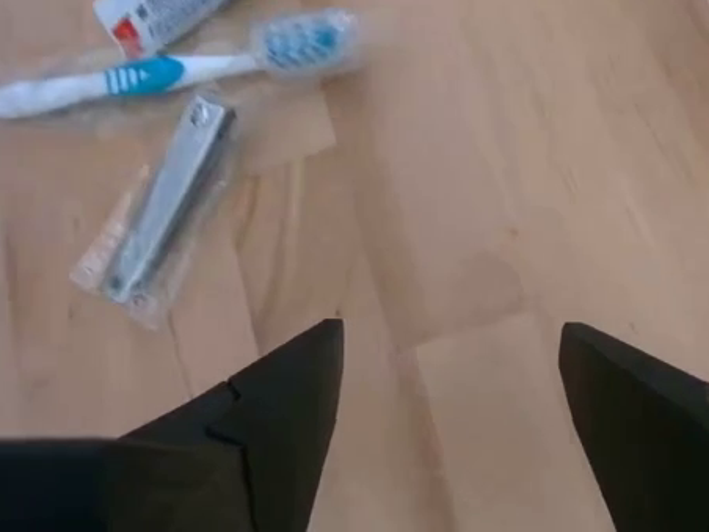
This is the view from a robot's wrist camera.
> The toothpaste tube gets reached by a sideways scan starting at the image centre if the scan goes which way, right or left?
left
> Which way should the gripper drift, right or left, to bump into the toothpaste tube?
left
